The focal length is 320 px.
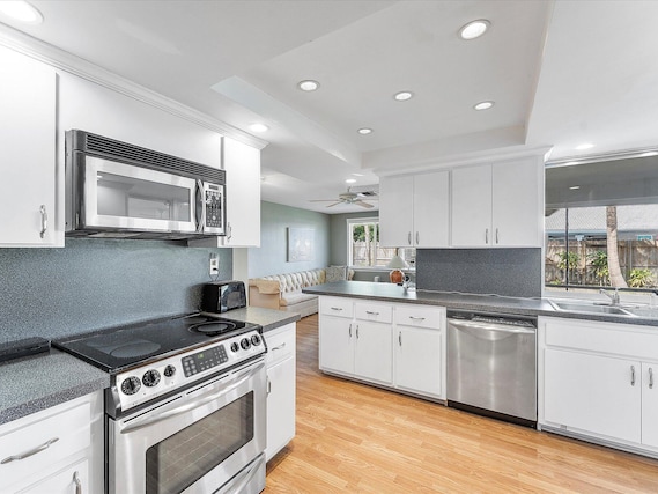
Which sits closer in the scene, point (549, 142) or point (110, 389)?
point (110, 389)

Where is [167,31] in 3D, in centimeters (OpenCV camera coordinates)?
(-67, -89, 131)

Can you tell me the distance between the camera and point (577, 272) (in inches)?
126

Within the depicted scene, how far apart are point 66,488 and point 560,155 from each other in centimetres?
409

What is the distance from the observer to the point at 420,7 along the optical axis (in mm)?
1407

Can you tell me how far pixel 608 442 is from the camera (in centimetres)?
240

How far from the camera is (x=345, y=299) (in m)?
3.41

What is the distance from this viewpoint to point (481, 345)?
2.78 meters

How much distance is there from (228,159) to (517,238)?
2579mm

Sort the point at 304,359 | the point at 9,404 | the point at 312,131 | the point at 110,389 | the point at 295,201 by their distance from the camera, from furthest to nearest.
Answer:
the point at 295,201
the point at 304,359
the point at 312,131
the point at 110,389
the point at 9,404

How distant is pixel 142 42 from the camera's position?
1360mm

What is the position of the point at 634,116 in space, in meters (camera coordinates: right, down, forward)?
(2.04, -0.87, 2.21)

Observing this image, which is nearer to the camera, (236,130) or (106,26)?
(106,26)

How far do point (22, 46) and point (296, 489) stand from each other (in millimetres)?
2604

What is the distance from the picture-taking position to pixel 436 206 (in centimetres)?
331

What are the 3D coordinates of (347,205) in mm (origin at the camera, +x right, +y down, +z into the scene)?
(408, -944, 7267)

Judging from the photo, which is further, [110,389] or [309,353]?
[309,353]

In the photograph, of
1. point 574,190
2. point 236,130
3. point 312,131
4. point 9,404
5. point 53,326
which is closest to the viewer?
point 9,404

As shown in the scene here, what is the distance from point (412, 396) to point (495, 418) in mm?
715

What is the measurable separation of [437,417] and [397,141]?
2572 mm

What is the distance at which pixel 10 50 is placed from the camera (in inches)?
49.6

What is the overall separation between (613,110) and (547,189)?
133 centimetres

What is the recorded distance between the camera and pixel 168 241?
2189mm
